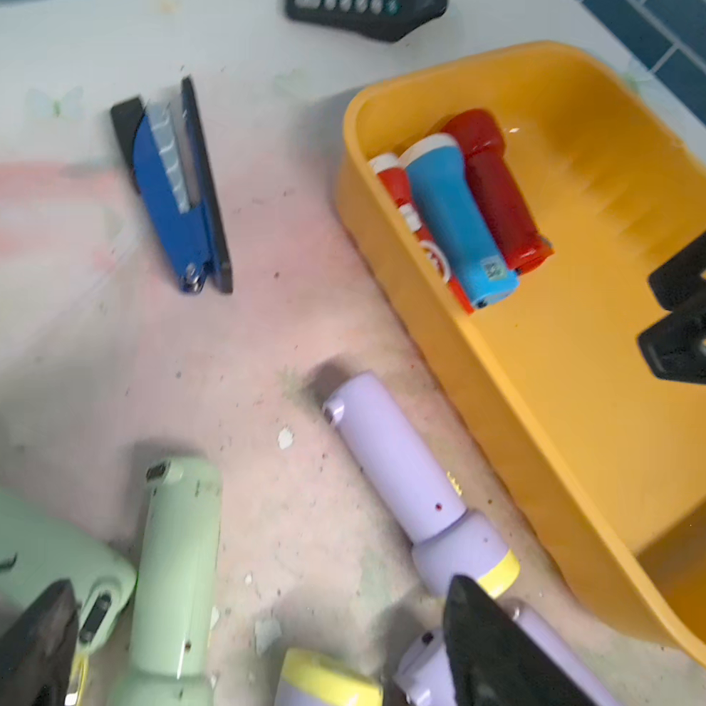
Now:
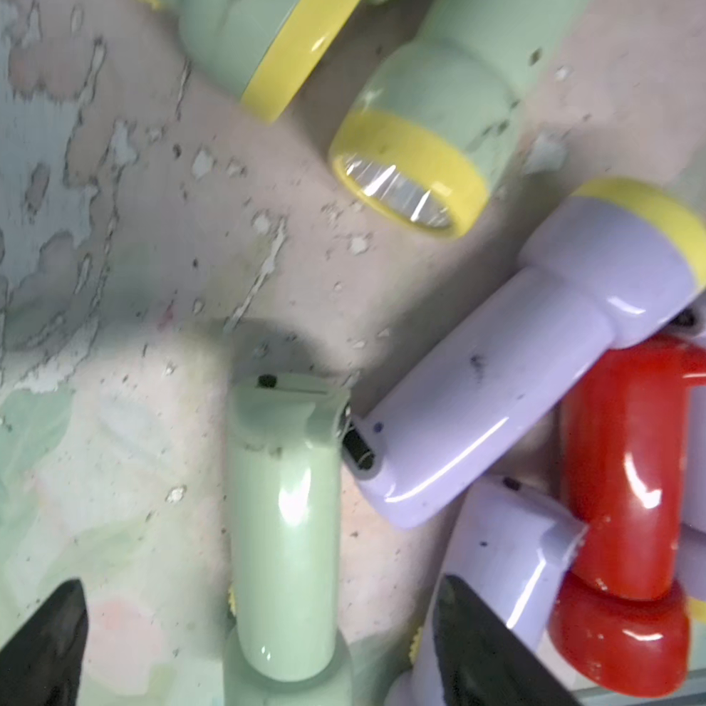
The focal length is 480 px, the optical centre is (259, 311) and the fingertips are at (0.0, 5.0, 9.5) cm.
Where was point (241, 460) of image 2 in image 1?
out of view
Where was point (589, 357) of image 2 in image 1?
out of view
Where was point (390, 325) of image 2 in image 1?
out of view
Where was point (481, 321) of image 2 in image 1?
out of view
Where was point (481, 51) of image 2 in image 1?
[154, 669]
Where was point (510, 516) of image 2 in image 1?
out of view
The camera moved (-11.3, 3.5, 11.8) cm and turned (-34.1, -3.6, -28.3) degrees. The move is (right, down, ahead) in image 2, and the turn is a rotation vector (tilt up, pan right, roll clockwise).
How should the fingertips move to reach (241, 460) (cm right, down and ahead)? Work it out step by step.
Same point in image 1: out of view, so can't triangulate
Depth by eye ≈ 14.2 cm
Right of the camera ≈ -0.5 cm
Down from the camera ≈ 4.1 cm
From the fingertips = (right, down, depth) − fingertips = (-0.5, 4.1, 14.2) − (0.0, 5.0, 9.5) = (-0.5, -0.9, 4.7) cm
Would closing now pinch that exact spot? no
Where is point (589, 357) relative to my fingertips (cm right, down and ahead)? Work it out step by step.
Same point in image 1: out of view, so can't triangulate
Depth by eye ≈ 14.2 cm
Right of the camera = (x − centre x) × depth ÷ focal length = (589 − 259) × 14.2 ÷ 480 = 9.8 cm
Down from the camera = (y − centre y) × depth ÷ focal length = (357 − 311) × 14.2 ÷ 480 = 1.4 cm
From the fingertips = (right, down, depth) − fingertips = (9.8, 1.4, 14.2) − (0.0, 5.0, 9.5) = (9.8, -3.6, 4.7) cm
Would closing now pinch that exact spot? no
